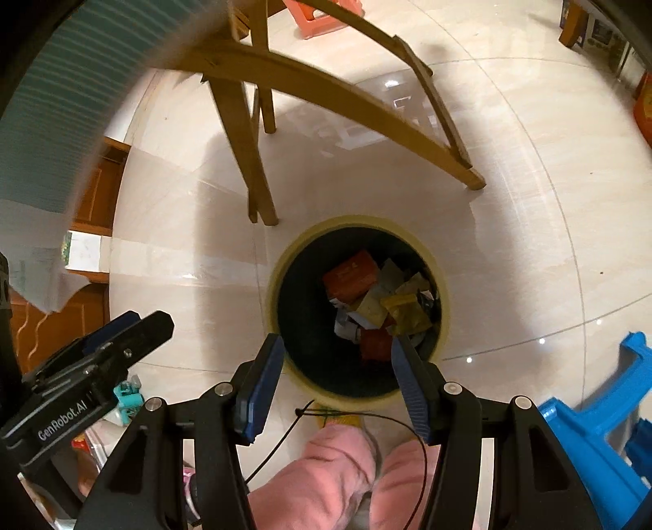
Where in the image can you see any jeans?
This photo doesn't show any jeans.
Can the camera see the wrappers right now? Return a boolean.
true
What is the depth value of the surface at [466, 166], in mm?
336 mm
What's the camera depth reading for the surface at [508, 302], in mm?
422 mm
